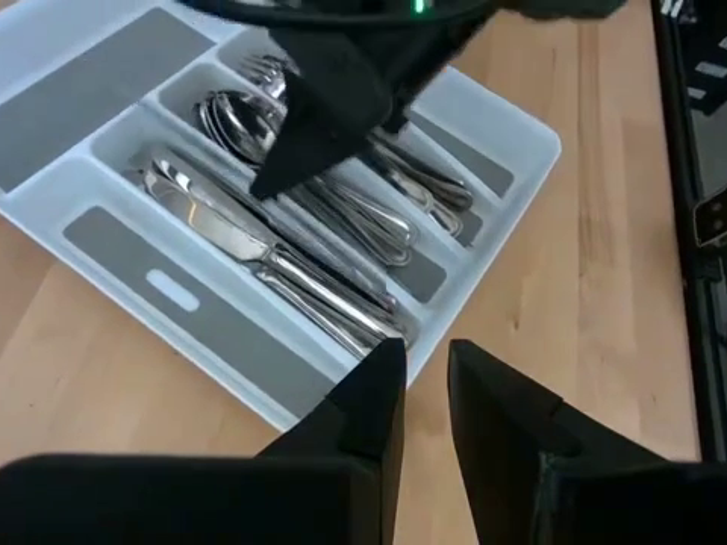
Prompt: Estimate depth: the point at x=361, y=173. Measure in inches.
Response: Around 14.4 inches

Prompt: Which of the two, the point at x=380, y=433 or the point at x=185, y=295, is further from the camera?
Response: The point at x=185, y=295

Prompt: What depth would a depth sensor at the camera report for the point at x=85, y=339? Measure in inches.
Response: Around 12.5 inches

